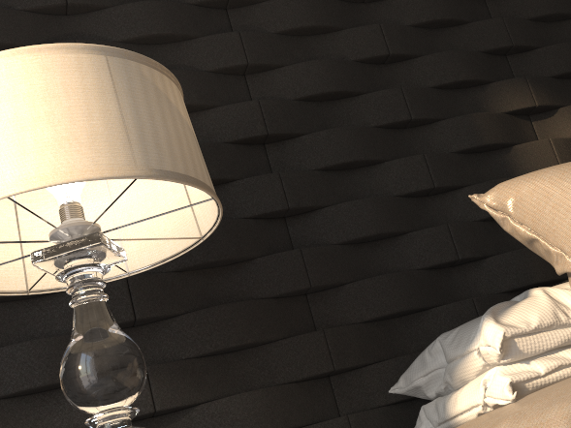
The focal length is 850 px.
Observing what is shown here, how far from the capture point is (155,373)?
180 centimetres

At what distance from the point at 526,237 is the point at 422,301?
1.38 feet

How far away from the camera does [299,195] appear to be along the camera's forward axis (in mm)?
2052

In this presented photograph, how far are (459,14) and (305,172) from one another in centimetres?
73

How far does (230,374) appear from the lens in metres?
1.87

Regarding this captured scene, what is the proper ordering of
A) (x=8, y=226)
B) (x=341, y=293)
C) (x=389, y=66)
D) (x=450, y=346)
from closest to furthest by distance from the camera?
(x=8, y=226) → (x=450, y=346) → (x=341, y=293) → (x=389, y=66)

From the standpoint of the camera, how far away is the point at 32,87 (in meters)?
1.23

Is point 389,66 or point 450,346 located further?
point 389,66

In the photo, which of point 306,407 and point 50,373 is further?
point 306,407

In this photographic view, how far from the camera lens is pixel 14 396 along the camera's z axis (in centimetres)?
174

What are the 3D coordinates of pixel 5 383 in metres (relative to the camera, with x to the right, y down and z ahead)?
(-0.55, 0.34, 1.72)

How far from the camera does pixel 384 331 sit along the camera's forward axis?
2.00m

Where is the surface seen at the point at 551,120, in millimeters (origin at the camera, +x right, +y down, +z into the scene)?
(760, -268, 2393)

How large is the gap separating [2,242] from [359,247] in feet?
3.18

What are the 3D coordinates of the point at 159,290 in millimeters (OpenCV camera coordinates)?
(-271, 168, 1877)

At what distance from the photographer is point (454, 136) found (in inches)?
88.9

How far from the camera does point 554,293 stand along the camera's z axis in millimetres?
1640

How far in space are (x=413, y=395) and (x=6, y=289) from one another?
88 cm

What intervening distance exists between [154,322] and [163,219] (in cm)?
38

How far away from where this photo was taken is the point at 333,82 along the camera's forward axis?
2.20 metres

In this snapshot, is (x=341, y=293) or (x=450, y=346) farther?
(x=341, y=293)

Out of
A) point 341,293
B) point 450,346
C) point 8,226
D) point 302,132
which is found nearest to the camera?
point 8,226

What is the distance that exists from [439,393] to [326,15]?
1.06 meters
